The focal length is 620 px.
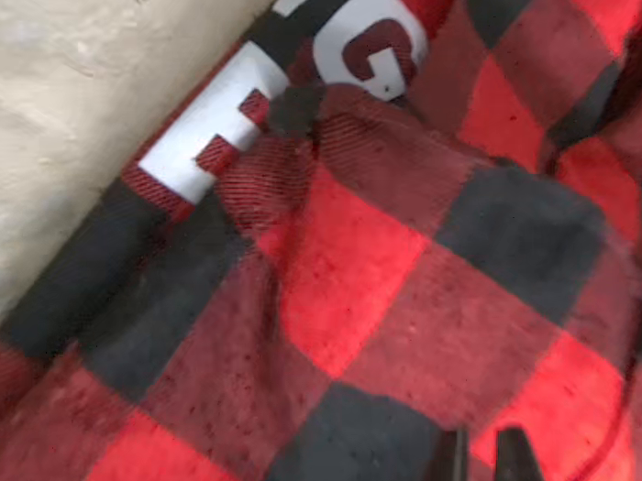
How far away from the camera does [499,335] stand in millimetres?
141

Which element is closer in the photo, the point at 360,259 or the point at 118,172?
the point at 360,259

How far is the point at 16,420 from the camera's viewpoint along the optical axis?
0.507 ft

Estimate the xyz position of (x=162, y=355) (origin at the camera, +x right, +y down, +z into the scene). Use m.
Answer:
(-0.032, 0.021, 0.155)

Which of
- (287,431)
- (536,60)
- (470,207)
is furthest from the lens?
(536,60)

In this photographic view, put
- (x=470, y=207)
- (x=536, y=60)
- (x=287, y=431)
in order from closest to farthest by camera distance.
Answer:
(x=470, y=207)
(x=287, y=431)
(x=536, y=60)

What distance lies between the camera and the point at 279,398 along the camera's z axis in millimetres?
157

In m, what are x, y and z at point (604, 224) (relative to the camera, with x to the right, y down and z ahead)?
(0.068, -0.002, 0.139)

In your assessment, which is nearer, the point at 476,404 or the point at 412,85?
the point at 476,404

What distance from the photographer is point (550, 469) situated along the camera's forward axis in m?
0.145

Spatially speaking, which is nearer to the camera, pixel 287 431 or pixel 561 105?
pixel 287 431

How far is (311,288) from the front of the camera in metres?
0.147

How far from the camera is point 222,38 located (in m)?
0.172

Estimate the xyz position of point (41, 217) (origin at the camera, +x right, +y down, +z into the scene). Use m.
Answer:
(-0.062, -0.007, 0.168)

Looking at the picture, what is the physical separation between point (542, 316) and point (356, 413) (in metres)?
0.047

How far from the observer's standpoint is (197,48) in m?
0.170

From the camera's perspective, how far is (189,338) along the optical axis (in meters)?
0.155

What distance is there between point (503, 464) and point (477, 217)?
0.201 ft

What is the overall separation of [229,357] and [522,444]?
0.083m

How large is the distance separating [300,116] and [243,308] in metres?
0.044

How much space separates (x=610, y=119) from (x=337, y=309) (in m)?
0.135

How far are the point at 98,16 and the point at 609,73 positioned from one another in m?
0.160

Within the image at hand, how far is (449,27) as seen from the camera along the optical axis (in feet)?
0.563
